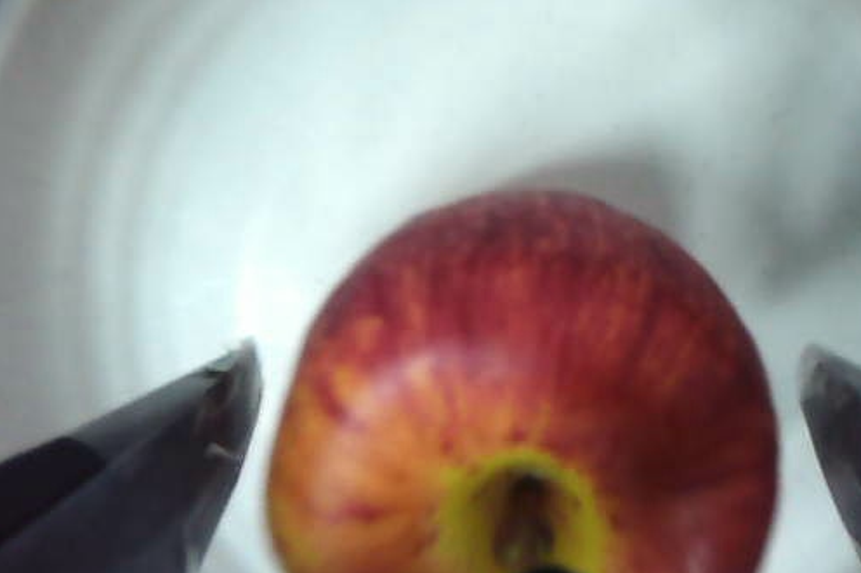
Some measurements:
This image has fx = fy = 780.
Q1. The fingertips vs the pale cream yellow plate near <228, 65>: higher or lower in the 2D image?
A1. Lower

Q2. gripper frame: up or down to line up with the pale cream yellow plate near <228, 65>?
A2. Up

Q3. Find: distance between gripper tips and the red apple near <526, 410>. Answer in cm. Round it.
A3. 5 centimetres

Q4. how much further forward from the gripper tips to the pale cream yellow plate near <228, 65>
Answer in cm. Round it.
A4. 3 centimetres

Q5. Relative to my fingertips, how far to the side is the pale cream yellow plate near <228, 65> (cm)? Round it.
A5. Left 6 centimetres

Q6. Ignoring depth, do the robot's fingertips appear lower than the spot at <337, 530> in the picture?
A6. No

